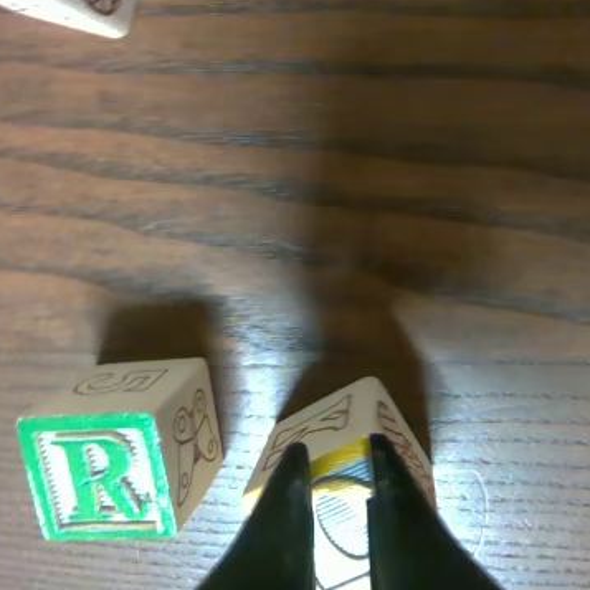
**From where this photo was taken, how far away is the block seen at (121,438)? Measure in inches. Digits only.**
4.1

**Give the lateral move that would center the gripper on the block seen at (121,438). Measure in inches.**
left 1.5

